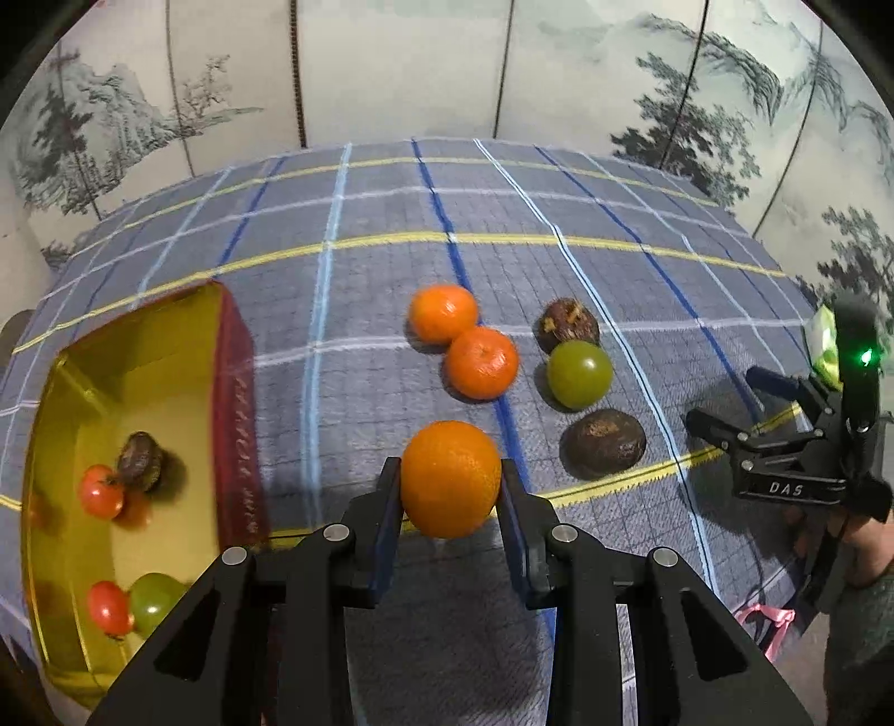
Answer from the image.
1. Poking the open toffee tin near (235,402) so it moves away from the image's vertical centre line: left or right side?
Right.
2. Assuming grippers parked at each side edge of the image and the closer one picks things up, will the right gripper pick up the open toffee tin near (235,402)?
No.
